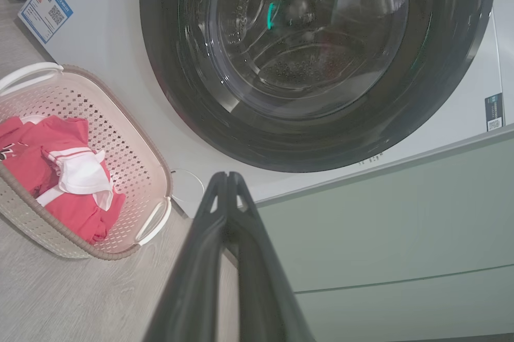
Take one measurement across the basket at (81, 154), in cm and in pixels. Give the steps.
Actual size ~ 26.0 cm
Opposite edges: (6, 217), (129, 115)
Size in the image = sqrt((129 - 6)**2 + (217 - 115)**2) = 160 px
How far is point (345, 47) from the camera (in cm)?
41.4
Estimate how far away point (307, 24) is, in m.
0.42
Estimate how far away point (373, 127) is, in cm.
43.8
